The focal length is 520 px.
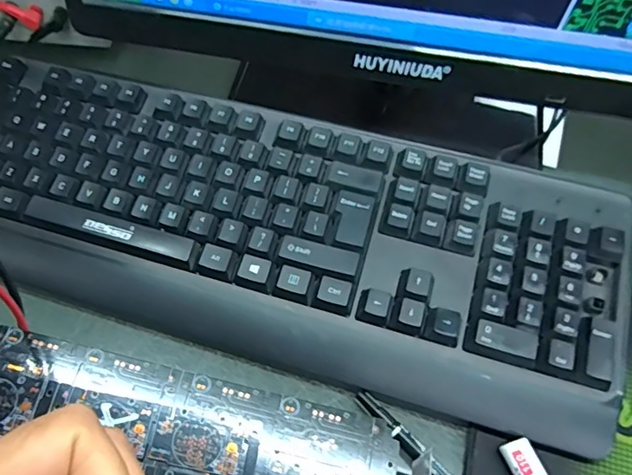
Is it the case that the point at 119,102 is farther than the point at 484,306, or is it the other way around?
the point at 119,102

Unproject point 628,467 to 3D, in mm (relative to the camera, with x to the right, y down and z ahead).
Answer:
(165, 125, 300)

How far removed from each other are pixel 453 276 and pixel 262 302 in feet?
0.370

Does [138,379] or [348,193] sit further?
[348,193]

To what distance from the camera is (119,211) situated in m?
0.315

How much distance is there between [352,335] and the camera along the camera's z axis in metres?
0.303

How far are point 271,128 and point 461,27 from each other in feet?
0.401

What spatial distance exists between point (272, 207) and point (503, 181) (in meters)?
0.141

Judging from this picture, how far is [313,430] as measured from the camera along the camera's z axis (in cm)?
20.2

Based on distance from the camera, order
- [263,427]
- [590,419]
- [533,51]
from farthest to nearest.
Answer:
[533,51] → [590,419] → [263,427]

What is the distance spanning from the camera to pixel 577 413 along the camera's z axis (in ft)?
0.962

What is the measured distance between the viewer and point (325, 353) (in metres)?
0.301

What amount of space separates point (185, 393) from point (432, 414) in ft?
0.520

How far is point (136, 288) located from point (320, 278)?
11.5 cm

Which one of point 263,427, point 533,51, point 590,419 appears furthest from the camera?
point 533,51

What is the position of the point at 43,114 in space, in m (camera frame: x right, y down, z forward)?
(-0.188, -0.085, 0.344)

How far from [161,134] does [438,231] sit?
7.30 inches

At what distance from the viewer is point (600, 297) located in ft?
1.071

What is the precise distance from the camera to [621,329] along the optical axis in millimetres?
314

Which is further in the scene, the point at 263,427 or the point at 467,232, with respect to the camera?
the point at 467,232

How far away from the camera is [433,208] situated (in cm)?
33.3

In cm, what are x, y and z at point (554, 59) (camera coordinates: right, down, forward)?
(13.0, -9.7, 33.2)

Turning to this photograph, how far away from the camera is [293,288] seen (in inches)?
11.99
